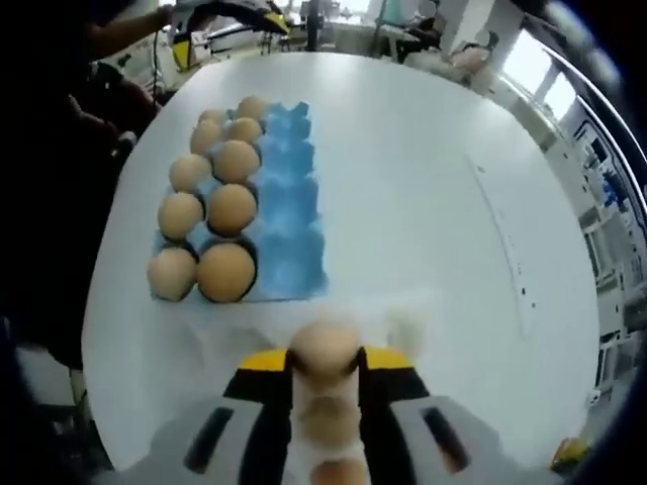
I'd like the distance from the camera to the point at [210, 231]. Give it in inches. 5.6 inches
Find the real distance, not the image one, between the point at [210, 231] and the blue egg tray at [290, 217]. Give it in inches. 2.5 inches
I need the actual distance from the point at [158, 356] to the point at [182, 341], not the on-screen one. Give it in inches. 1.3 inches
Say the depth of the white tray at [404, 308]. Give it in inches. 6.5 inches
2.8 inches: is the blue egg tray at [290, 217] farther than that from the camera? yep
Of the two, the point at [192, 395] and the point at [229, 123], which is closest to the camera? the point at [192, 395]
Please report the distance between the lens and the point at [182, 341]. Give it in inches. 4.7 inches
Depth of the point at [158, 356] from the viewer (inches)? 4.4 inches
